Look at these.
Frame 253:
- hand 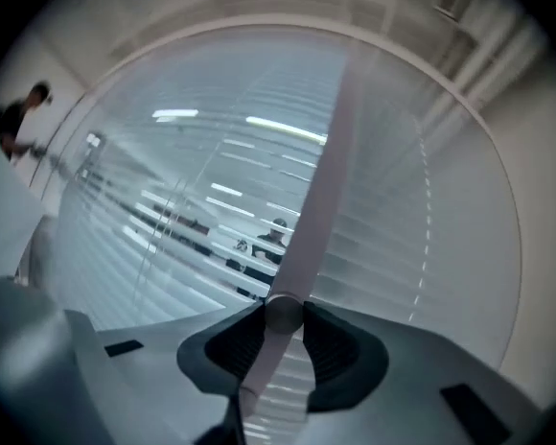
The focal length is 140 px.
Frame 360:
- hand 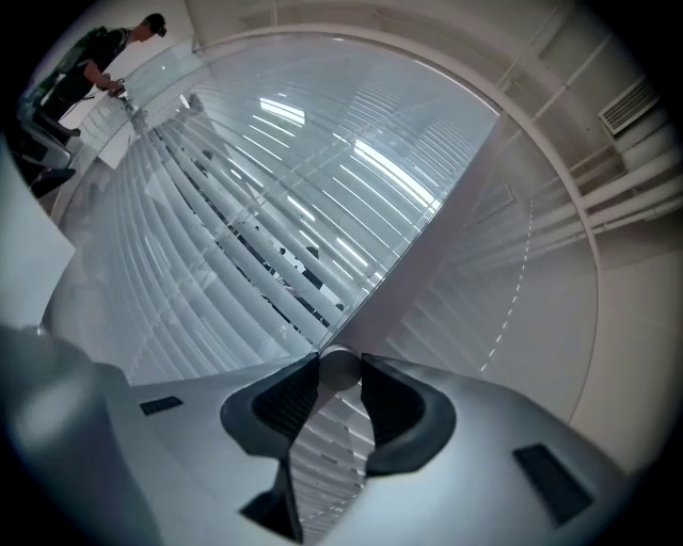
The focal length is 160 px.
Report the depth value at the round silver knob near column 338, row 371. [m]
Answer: Roughly 0.100 metres.
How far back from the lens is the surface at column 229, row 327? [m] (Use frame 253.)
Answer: Somewhere near 0.064 metres.
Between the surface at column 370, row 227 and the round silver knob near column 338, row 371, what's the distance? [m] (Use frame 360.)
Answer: About 0.137 metres.
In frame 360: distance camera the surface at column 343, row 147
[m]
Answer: About 0.181 metres.
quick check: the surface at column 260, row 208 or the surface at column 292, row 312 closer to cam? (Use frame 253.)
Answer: The nearer one is the surface at column 292, row 312.
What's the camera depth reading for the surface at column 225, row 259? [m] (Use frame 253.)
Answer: It's about 0.146 metres away.
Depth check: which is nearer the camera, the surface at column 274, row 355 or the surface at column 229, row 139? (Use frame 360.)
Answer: Should be the surface at column 274, row 355.
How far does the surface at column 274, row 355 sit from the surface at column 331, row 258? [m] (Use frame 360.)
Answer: That's roughly 0.107 metres.
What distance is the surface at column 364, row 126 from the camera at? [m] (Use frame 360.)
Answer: Depth: 0.191 metres.
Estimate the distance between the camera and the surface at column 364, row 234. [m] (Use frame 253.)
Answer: I'd say 0.146 metres.
